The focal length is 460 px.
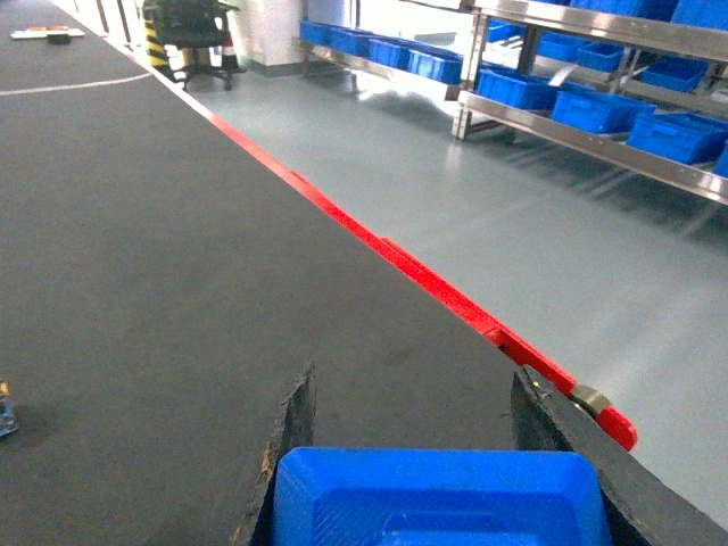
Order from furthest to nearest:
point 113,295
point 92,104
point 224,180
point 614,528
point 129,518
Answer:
point 92,104 > point 224,180 > point 113,295 > point 129,518 > point 614,528

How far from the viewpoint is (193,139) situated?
0.931 m

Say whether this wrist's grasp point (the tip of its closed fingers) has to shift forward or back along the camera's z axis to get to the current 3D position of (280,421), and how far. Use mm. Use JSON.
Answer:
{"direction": "back", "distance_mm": 28}

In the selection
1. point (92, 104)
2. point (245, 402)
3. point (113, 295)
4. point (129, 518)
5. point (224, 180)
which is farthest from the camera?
point (92, 104)

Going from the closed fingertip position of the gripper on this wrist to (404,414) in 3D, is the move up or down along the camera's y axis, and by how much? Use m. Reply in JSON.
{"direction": "down", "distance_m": 0.098}

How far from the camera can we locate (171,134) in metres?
0.945

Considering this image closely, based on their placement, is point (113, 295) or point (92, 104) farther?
point (92, 104)

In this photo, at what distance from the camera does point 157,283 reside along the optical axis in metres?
0.556

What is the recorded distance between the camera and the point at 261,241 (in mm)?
646

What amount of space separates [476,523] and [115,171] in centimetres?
89.9

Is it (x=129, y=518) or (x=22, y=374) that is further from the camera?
(x=22, y=374)

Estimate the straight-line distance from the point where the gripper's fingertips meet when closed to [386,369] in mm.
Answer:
372

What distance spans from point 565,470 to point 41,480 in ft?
1.370

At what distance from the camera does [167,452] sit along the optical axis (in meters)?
0.377

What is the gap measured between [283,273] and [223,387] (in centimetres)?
19.1

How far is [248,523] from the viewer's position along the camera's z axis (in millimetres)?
58

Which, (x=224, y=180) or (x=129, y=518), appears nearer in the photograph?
(x=129, y=518)

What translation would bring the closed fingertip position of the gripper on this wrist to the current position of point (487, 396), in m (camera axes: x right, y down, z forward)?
(0.101, 0.087, 0.347)

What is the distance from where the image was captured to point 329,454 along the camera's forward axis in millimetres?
68

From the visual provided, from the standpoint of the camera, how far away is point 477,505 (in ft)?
0.198

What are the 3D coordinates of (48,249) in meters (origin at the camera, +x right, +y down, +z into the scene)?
(-0.428, -0.046, 0.601)

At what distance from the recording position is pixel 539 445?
0.272 feet

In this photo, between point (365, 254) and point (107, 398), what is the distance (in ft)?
1.151

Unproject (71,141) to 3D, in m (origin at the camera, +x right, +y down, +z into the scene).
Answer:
(-0.588, -0.278, 0.889)

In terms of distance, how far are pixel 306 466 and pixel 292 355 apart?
16.14 inches

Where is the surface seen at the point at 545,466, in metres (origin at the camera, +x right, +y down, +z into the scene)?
(0.028, 0.030, 0.075)

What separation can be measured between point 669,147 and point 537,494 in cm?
277.9
